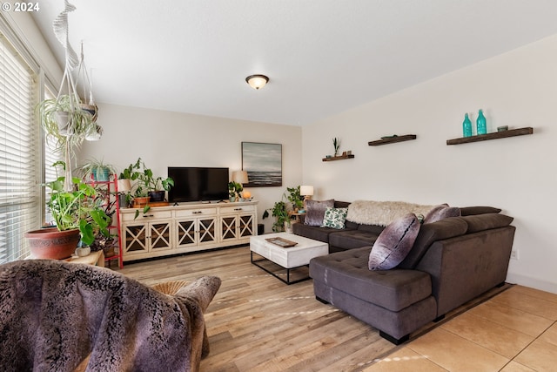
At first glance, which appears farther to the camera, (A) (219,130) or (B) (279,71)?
(A) (219,130)

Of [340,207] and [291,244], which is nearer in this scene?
[291,244]

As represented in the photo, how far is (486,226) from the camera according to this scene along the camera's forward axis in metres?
2.30

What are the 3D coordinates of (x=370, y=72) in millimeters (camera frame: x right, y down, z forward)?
(1130, -1393, 3123)

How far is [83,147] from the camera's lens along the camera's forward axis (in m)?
3.91

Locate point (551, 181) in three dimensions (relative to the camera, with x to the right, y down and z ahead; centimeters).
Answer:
(265, -4, 247)

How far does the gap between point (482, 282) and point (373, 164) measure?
2285 millimetres

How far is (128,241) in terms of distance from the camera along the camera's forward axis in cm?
373

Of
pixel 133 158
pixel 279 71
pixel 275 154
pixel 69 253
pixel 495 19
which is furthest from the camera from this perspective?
pixel 275 154

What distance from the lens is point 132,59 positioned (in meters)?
2.68

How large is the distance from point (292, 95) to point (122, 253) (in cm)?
341

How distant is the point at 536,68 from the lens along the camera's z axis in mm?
2549

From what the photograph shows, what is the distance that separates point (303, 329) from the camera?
1.99 meters

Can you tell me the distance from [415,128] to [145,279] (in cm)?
412

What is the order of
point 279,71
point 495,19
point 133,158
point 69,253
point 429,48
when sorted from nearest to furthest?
1. point 69,253
2. point 495,19
3. point 429,48
4. point 279,71
5. point 133,158

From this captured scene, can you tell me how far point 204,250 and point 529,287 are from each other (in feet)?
13.8

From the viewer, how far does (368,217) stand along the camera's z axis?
12.4ft

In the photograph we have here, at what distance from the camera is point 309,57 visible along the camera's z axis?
8.82 ft

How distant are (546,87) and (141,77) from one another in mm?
4387

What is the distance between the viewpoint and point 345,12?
200cm

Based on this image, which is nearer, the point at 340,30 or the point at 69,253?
the point at 69,253

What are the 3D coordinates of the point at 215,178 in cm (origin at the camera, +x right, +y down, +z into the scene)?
(-116, -14, 466)

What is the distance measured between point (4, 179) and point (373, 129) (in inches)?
170
